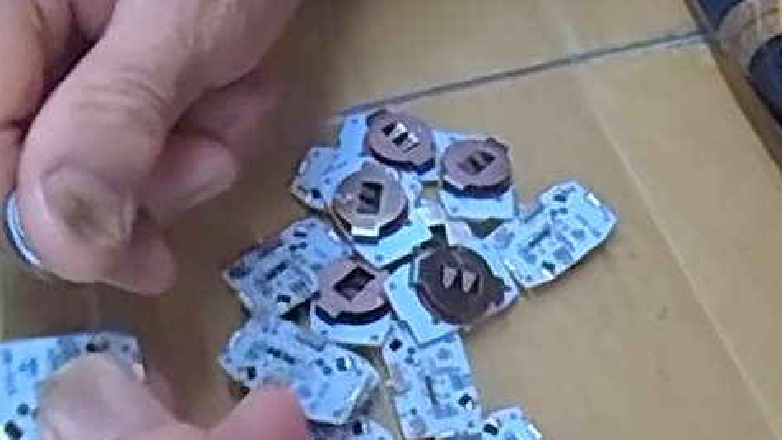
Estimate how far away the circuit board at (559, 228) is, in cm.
25.7
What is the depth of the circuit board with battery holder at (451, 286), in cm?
24.4
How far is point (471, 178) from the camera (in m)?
0.262
